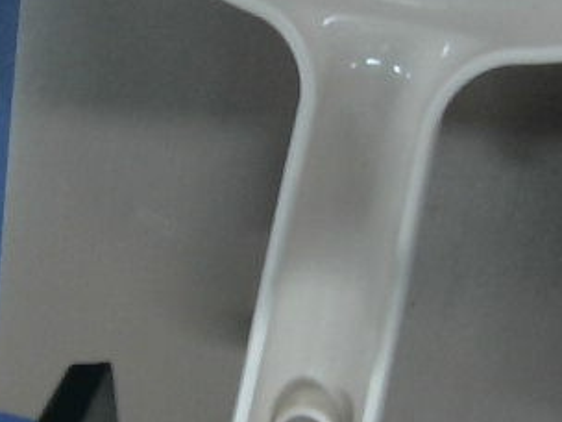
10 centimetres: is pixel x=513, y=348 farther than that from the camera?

Yes.

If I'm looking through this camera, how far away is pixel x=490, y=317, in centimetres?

24.5

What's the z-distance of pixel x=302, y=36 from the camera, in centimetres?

21.7

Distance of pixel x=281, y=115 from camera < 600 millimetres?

Yes.

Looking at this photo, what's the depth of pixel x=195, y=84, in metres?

0.252

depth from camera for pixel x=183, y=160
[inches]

10.1

